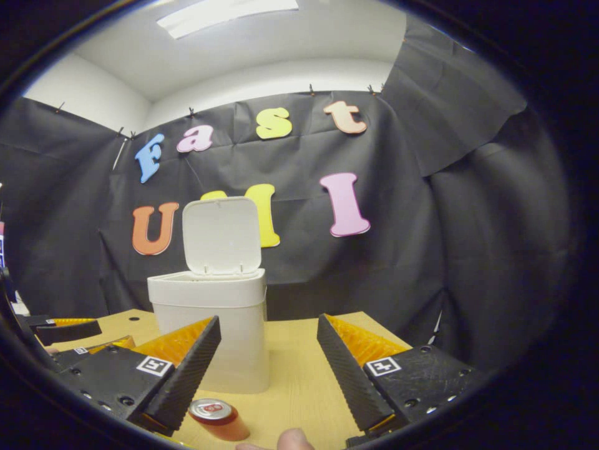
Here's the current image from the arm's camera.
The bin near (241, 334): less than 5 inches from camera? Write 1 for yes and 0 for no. 0
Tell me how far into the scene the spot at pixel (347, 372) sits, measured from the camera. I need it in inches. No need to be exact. The camera is 3 inches from the spot at pixel (347, 372).
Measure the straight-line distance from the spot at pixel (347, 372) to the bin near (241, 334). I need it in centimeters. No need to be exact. About 24 centimeters.
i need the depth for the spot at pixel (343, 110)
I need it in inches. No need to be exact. It's 35 inches away.
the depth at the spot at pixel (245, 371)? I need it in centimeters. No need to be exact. The spot at pixel (245, 371) sits about 24 centimeters away.
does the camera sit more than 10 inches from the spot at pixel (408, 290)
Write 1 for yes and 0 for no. 1
